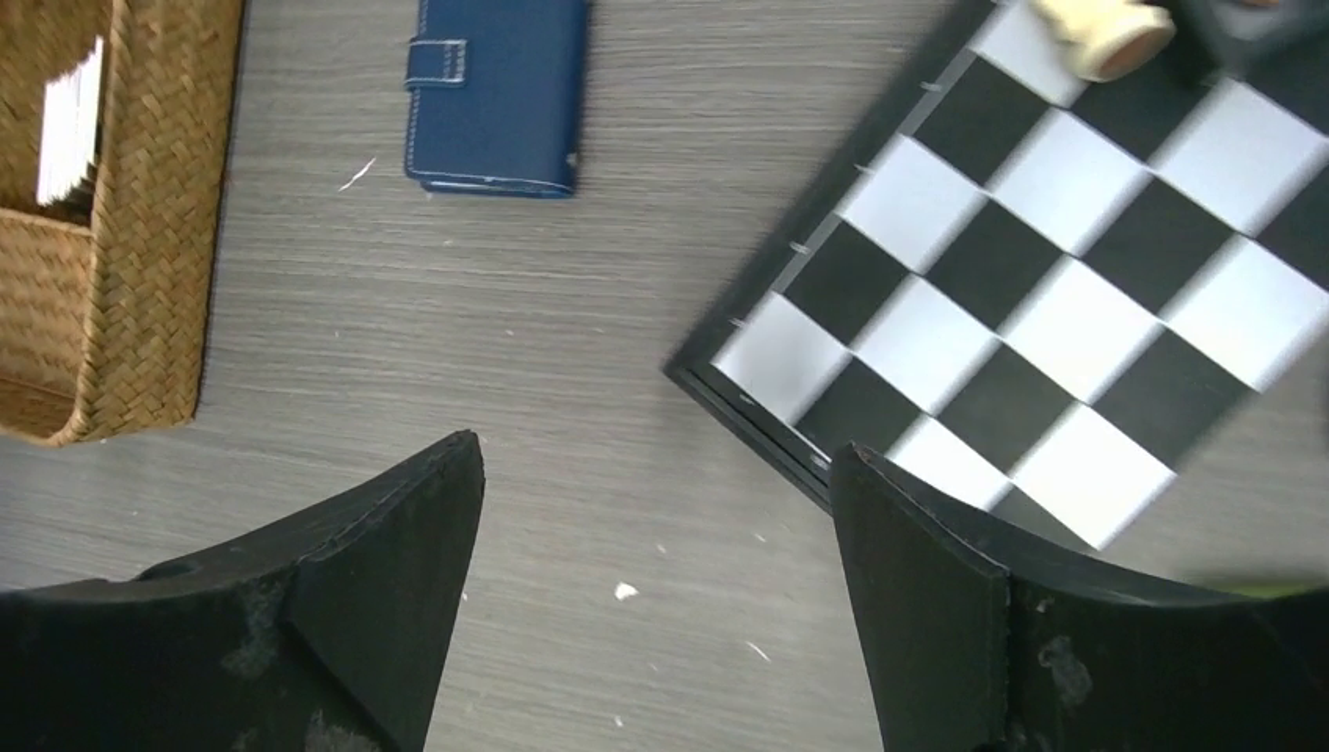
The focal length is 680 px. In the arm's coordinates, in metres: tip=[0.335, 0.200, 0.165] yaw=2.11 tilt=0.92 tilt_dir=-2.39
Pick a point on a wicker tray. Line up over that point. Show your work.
Wicker tray: pixel (104, 273)
Where the gripper would land: (739, 424)
Error right in the picture ≈ -0.284 m
Error up in the picture ≈ 0.063 m
Picture right, in the arm's axes = (cos(yaw), sin(yaw)) = (cos(2.11), sin(2.11)) = (-0.513, 0.858)
Picture up, in the arm's axes = (-sin(yaw), cos(yaw)) = (-0.858, -0.513)
Move = error right × picture right + error up × picture up = -0.284 × (-0.513, 0.858) + 0.063 × (-0.858, -0.513) = (0.092, -0.276) m
Target = tip + move = (0.335, 0.200) + (0.092, -0.276) = (0.427, -0.076) m
Distance to move = √(0.092² + (-0.276)²) = 0.291 m
Lined up to begin with (within 0.02 m)? 0.291 ≥ 0.02, so no
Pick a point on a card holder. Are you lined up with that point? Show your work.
Card holder: pixel (496, 58)
Where the gripper would land: (739, 424)
Error right in the picture ≈ -0.108 m
Error up in the picture ≈ 0.156 m
Picture right, in the arm's axes = (cos(yaw), sin(yaw)) = (cos(2.11), sin(2.11)) = (-0.513, 0.858)
Picture up, in the arm's axes = (-sin(yaw), cos(yaw)) = (-0.858, -0.513)
Move = error right × picture right + error up × picture up = -0.108 × (-0.513, 0.858) + 0.156 × (-0.858, -0.513) = (-0.078, -0.173) m
Target = tip + move = (0.335, 0.200) + (-0.078, -0.173) = (0.257, 0.027) m
Distance to move = √((-0.078)² + (-0.173)²) = 0.190 m
Lined up (within 0.02 m)? 0.190 ≥ 0.02, so no
